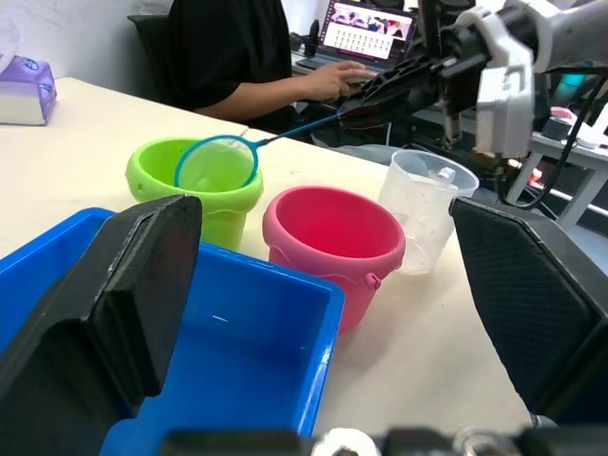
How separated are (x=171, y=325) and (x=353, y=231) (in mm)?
276

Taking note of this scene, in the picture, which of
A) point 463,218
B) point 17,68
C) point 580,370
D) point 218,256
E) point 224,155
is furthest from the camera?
point 17,68

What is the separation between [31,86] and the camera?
528mm

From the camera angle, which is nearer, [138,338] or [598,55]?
[138,338]

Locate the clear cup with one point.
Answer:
(423, 204)

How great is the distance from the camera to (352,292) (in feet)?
0.860

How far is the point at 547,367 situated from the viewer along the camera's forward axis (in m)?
0.064

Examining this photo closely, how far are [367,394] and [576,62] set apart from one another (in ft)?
0.935

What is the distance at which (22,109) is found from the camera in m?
0.540

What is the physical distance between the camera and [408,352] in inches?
11.91

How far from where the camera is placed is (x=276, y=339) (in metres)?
0.255

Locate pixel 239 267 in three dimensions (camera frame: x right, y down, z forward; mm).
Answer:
(-39, 24, 236)

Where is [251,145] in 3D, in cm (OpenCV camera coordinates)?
(-4.5, -7.5, 33.6)

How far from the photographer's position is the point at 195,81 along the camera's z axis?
2.936 feet

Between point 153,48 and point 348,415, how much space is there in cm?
93.3

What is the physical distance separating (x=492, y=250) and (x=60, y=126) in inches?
26.46

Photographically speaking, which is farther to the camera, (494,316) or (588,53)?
(588,53)

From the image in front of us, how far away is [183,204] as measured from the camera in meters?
0.085
